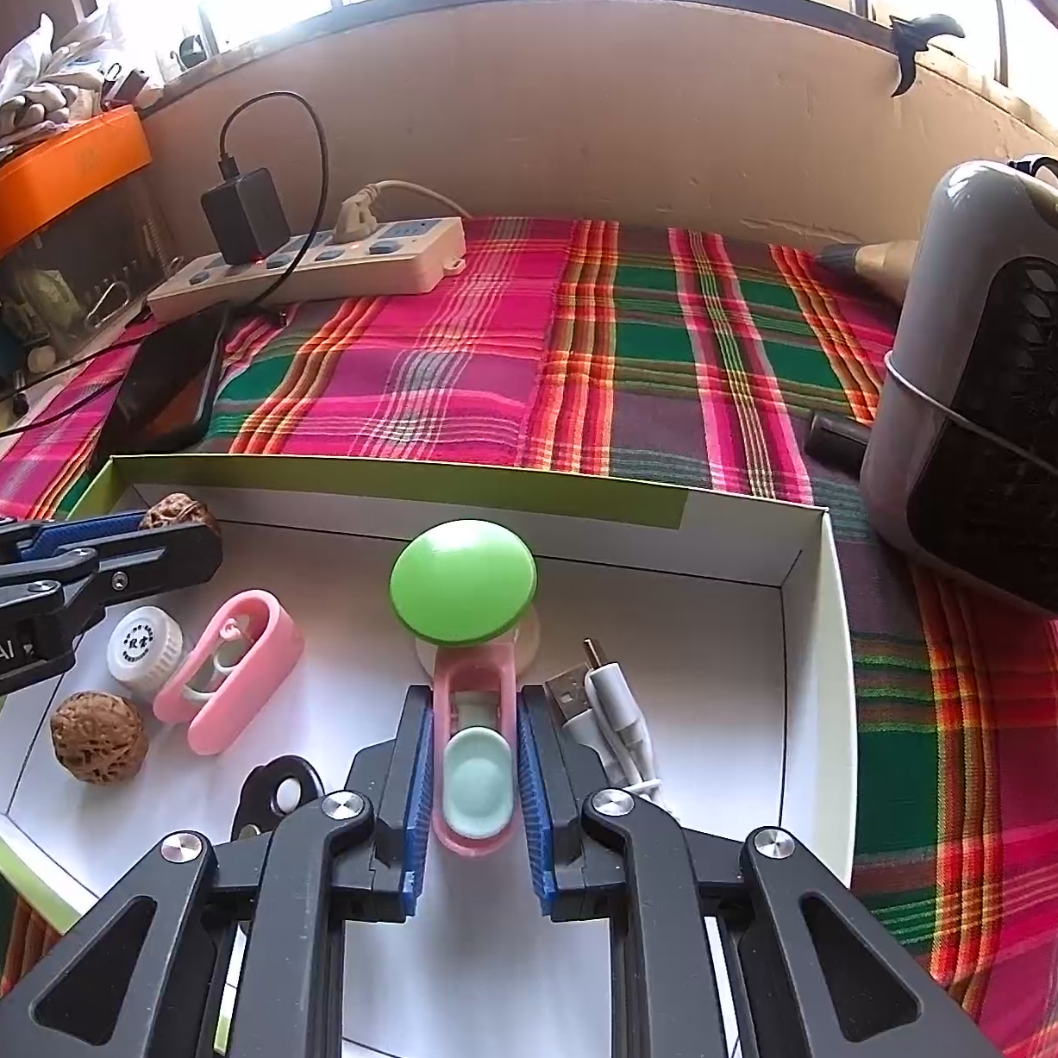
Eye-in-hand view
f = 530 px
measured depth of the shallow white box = 114mm.
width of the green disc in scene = 34mm.
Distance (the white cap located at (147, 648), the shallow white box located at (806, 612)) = 182mm.
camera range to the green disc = 118mm.
